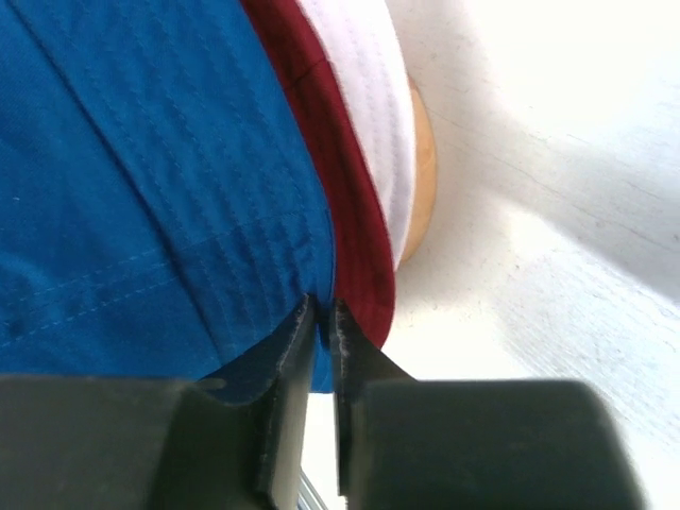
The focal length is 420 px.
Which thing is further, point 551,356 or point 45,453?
point 551,356

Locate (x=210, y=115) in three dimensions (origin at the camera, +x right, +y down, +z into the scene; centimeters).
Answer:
(-3.9, -4.4, 12.4)

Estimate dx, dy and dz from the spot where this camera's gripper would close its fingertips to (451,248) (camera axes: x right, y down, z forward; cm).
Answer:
(6.5, -2.4, 7.2)

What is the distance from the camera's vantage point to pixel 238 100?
4.77 inches

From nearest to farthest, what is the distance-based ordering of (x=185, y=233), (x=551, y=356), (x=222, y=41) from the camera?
(x=222, y=41) < (x=185, y=233) < (x=551, y=356)

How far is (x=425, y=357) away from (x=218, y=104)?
0.630ft

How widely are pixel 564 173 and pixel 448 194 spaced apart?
0.192ft

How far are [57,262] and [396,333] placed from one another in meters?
0.19

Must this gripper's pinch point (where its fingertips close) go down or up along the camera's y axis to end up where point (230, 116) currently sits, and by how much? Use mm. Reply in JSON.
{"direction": "up", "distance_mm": 60}

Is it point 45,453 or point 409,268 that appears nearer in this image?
point 45,453

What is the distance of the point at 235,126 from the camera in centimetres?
12.5

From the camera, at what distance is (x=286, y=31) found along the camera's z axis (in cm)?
11.0

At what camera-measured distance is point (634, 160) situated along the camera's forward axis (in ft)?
0.48

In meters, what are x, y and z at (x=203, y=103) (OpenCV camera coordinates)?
(-0.041, -0.047, 0.123)

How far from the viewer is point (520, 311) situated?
19.9 centimetres

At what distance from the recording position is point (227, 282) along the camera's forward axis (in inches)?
5.63

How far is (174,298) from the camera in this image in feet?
0.47

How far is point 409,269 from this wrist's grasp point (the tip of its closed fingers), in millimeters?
111

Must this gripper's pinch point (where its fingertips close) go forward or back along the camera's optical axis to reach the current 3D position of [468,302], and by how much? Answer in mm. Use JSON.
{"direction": "forward", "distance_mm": 71}

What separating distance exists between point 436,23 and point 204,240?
149 millimetres

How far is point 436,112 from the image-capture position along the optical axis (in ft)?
0.68

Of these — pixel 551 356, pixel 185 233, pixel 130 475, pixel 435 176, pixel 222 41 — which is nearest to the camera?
pixel 130 475

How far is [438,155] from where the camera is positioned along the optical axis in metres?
0.21

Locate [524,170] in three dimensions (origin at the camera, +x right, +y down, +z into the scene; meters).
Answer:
(0.080, -0.039, 0.180)

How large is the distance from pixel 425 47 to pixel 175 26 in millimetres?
129

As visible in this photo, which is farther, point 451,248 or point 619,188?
point 451,248

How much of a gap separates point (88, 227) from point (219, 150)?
52 millimetres
